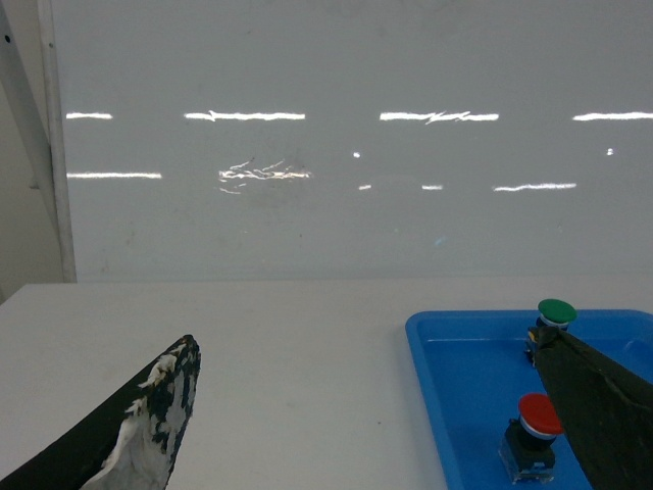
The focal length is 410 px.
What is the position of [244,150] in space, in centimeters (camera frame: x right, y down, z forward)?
(-13.7, -16.0, 61.4)

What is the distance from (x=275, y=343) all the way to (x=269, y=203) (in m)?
0.232

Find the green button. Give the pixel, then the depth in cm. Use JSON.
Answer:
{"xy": [556, 312], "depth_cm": 43.9}

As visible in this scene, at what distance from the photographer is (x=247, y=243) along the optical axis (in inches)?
25.50

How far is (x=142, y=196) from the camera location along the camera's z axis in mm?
623

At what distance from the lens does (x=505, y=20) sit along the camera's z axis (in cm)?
58.9

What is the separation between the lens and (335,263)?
2.163 feet

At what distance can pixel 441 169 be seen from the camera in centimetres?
63.6

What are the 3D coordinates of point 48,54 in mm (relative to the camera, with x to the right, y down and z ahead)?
(-402, -285, 572)

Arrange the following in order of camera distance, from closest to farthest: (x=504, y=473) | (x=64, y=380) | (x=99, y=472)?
(x=99, y=472) → (x=504, y=473) → (x=64, y=380)

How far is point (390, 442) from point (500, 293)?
305 mm

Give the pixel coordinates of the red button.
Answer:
(538, 414)

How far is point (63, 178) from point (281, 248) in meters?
0.340

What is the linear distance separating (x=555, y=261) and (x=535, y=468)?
0.433 meters

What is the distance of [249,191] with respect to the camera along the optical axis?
24.76 inches

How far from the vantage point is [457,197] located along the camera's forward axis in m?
0.647

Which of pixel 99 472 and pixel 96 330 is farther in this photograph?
pixel 96 330

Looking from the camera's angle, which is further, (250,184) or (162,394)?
(250,184)

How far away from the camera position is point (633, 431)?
2.89 inches
